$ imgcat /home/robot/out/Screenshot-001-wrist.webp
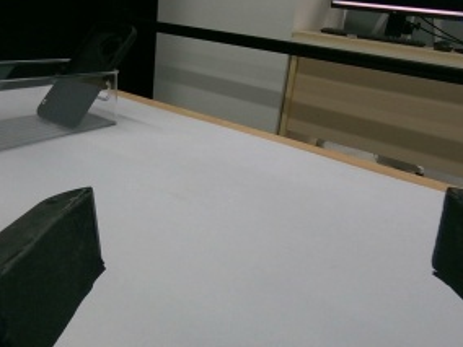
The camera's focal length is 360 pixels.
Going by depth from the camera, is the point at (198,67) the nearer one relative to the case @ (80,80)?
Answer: no
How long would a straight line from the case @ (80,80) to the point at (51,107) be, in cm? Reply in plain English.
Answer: A string stretched from the case @ (80,80) to the point at (51,107) would measure 4.9 centimeters.
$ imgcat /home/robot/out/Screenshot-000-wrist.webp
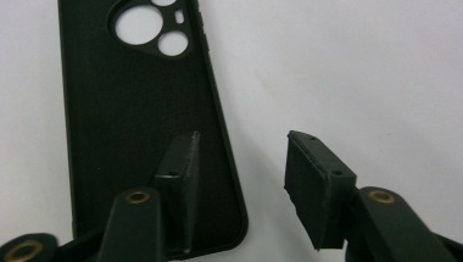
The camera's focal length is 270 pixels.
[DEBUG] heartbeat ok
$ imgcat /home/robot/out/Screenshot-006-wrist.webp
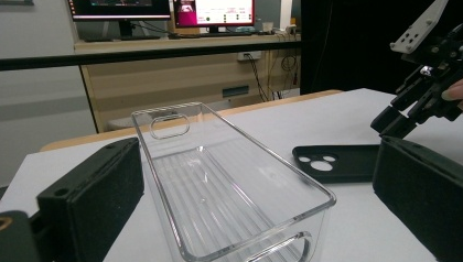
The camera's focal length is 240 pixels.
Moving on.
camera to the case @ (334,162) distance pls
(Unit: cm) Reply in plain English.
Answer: The case @ (334,162) is at a depth of 32.7 centimeters.
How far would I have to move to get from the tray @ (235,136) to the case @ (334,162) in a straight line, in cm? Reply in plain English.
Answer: Between the tray @ (235,136) and the case @ (334,162), the distance is 15.6 centimeters.
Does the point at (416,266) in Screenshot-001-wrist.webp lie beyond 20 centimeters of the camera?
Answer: yes
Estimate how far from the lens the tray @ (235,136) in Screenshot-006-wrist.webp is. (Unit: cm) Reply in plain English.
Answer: The range from the camera to the tray @ (235,136) in Screenshot-006-wrist.webp is 26.3 centimeters.
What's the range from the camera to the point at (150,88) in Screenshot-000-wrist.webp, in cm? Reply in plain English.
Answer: The point at (150,88) in Screenshot-000-wrist.webp appears at a camera distance of 14.5 centimeters.
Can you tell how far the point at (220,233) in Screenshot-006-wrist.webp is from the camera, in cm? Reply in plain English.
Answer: The photo places the point at (220,233) in Screenshot-006-wrist.webp at a depth of 21.5 centimeters.
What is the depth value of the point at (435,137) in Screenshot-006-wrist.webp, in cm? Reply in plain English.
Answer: Seen from the camera, the point at (435,137) in Screenshot-006-wrist.webp lies at a depth of 38.8 centimeters.
